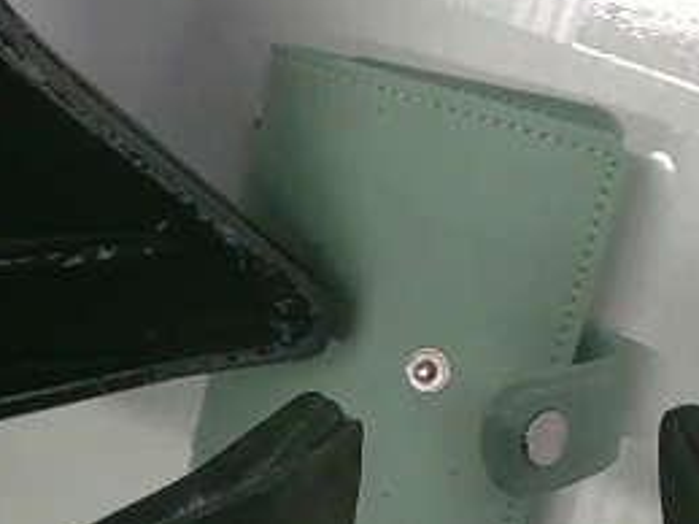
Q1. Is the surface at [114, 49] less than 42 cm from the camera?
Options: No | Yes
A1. Yes

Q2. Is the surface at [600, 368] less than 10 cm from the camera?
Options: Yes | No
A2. No

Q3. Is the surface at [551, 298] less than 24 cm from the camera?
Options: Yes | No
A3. Yes

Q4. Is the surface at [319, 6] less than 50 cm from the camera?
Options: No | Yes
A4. Yes

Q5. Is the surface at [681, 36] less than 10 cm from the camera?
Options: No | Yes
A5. No

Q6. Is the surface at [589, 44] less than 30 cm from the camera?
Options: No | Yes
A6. Yes

